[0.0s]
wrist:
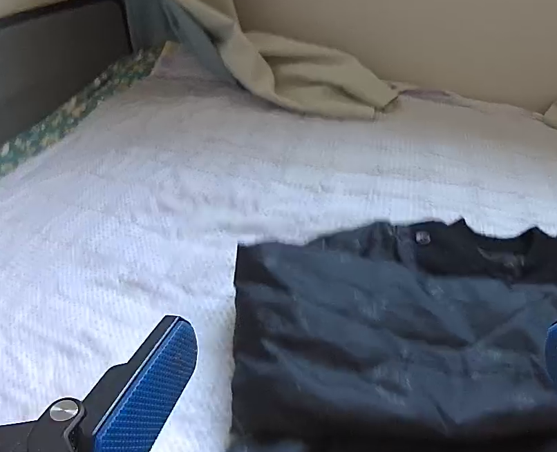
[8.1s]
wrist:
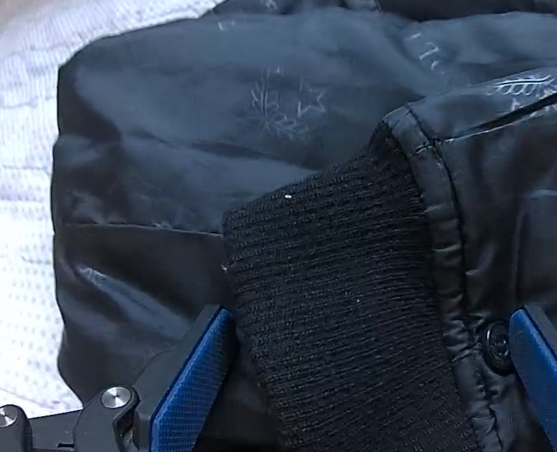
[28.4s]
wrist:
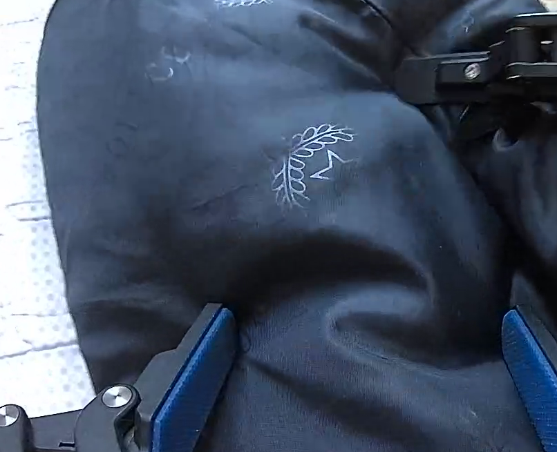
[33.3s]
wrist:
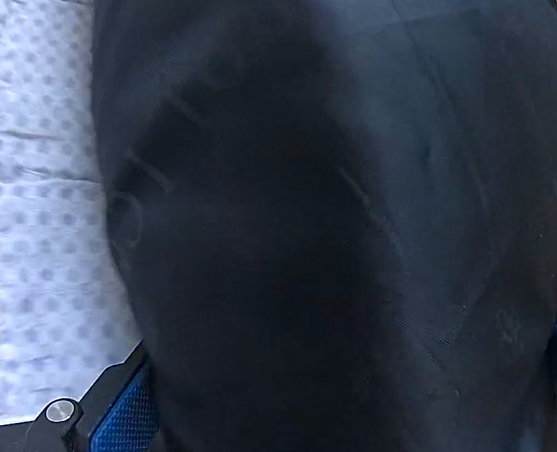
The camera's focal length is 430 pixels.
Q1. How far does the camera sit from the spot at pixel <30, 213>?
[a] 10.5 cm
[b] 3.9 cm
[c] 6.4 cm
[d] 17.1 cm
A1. a

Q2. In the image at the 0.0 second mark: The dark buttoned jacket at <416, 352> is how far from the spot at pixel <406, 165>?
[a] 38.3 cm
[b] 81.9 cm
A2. a

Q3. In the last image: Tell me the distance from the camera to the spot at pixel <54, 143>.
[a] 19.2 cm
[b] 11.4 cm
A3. b

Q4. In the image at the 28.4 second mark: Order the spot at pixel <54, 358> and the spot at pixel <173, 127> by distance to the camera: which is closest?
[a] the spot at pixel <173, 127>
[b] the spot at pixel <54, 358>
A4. a

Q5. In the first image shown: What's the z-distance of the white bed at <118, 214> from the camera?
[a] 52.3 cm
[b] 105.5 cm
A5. a

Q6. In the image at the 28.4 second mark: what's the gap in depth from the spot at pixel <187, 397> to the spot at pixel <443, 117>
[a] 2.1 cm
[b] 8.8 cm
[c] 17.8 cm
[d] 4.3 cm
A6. d

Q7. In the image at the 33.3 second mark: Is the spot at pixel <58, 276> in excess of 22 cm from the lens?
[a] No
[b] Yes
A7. a

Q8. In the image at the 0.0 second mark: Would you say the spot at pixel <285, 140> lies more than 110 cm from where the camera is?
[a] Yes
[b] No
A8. b

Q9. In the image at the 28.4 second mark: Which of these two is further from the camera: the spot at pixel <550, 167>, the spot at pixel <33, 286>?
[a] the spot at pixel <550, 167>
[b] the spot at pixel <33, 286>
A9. b

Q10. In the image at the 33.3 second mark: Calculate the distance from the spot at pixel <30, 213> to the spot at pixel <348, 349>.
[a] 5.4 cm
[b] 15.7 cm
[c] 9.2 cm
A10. c

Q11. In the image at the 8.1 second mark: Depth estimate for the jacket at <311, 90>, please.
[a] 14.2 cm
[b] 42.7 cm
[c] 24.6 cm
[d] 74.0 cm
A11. a

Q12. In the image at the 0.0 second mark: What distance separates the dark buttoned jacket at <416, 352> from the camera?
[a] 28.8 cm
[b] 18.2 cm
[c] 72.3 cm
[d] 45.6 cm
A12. a

